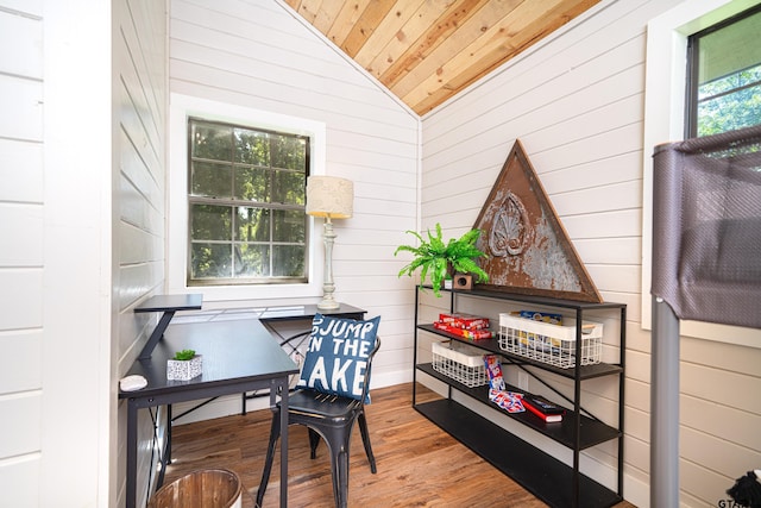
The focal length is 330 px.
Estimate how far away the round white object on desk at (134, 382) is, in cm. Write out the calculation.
Opposite edges: (118, 386), (147, 380)
Physical span ≈ 9.0 cm
Apparent span = √((147 - 118)² + (386 - 380)²) = 30 px
Depth = focal length · physical span / apparent span = 330 · 9.0 / 30 = 99.0 cm
